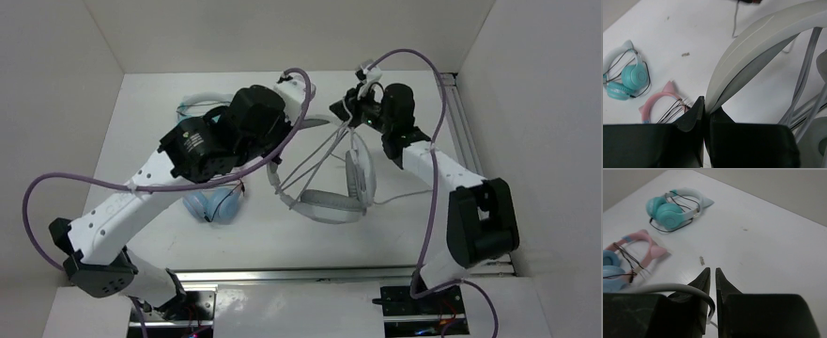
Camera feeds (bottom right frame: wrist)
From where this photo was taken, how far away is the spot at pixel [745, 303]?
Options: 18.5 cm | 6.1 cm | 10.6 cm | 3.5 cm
3.5 cm

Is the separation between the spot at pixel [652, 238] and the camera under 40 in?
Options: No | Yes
Yes

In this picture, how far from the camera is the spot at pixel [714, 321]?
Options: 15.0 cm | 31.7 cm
31.7 cm

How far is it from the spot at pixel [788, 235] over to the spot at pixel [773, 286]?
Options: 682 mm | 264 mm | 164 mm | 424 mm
164 mm

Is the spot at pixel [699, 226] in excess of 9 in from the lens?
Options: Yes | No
Yes

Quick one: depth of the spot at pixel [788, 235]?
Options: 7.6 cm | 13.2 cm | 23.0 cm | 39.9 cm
39.9 cm

